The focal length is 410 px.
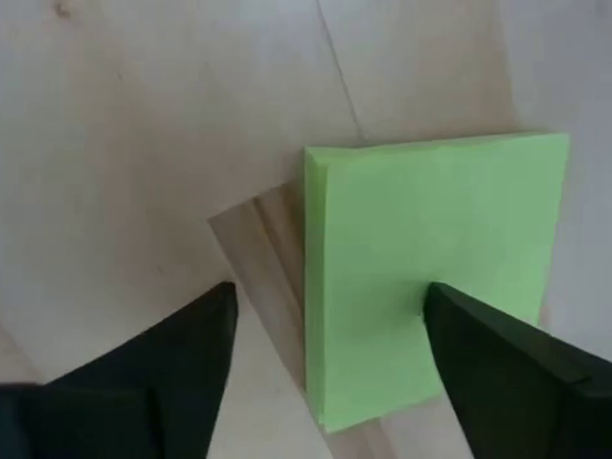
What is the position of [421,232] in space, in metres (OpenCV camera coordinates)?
(0.026, 0.001, 0.096)

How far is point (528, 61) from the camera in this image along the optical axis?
0.10 metres

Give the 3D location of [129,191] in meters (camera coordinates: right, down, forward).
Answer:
(-0.034, -0.007, 0.079)

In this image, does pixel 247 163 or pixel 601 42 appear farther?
pixel 601 42

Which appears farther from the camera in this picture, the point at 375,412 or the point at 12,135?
the point at 375,412

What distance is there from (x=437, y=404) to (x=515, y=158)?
8.1 cm

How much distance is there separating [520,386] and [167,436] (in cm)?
5.8

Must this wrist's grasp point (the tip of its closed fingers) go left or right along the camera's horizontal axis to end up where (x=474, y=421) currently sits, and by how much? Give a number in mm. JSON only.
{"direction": "right", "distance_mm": 28}

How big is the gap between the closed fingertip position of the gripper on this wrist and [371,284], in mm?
17

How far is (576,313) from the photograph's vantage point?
0.14 meters

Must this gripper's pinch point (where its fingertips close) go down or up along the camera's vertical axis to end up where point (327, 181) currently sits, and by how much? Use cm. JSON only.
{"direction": "up", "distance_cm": 2.9}

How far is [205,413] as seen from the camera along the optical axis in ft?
0.27

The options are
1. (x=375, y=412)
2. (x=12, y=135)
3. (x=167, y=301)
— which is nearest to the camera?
(x=12, y=135)

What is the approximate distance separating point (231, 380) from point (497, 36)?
10.4 cm

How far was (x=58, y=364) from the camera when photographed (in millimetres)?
87

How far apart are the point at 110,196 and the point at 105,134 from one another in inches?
0.47

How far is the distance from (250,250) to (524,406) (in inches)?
2.34

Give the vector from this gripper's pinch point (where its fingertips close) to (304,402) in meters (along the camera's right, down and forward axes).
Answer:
(-0.007, 0.028, 0.005)

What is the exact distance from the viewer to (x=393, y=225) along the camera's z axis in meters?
0.09

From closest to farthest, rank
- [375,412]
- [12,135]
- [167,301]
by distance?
1. [12,135]
2. [167,301]
3. [375,412]

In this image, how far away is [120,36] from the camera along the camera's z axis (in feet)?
0.23

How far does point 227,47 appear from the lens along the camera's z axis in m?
0.08

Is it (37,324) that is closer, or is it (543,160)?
(37,324)

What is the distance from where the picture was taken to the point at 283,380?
109mm

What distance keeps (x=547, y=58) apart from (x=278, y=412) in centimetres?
11.4

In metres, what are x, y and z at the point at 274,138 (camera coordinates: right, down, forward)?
(-0.006, -0.019, 0.086)

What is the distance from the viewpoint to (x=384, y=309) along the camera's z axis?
0.10m
